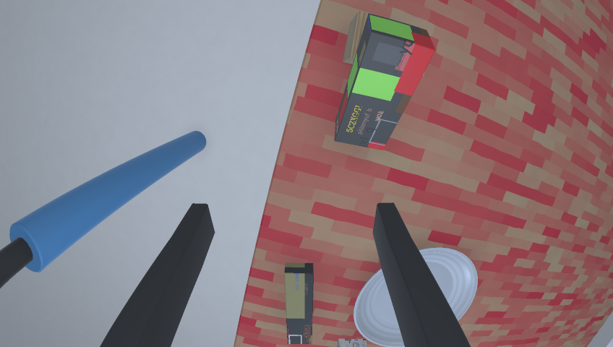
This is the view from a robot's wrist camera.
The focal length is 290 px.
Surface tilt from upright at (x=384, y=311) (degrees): 90 degrees
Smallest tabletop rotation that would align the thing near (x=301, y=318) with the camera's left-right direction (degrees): 90 degrees
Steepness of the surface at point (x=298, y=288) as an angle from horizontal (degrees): 0 degrees
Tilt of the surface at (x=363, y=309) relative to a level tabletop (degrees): 27 degrees
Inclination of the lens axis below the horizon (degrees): 73 degrees
